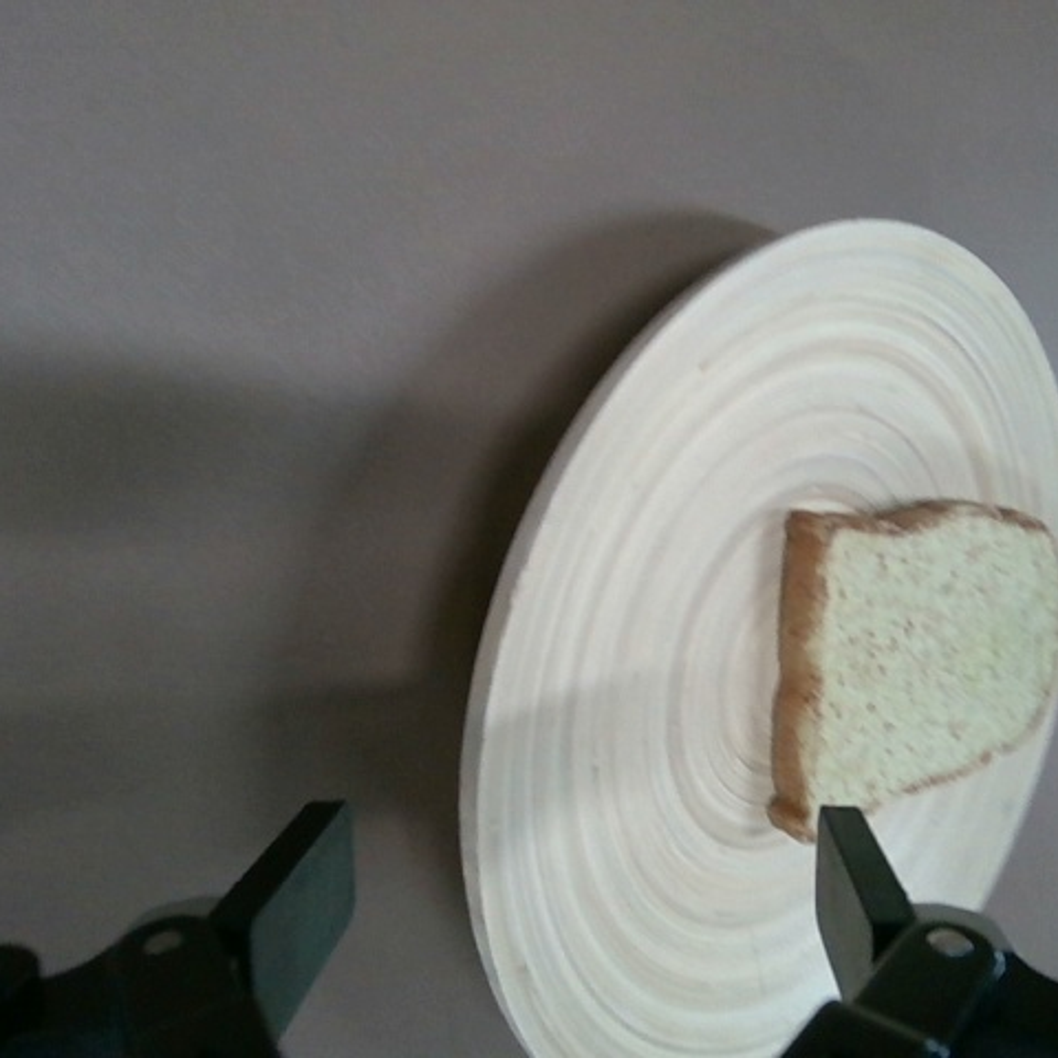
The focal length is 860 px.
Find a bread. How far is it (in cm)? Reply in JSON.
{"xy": [929, 660], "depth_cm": 31.9}
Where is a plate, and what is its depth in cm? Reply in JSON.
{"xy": [653, 660], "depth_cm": 25.5}
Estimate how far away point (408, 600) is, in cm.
22.0
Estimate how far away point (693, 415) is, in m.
0.23
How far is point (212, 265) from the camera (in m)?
0.18
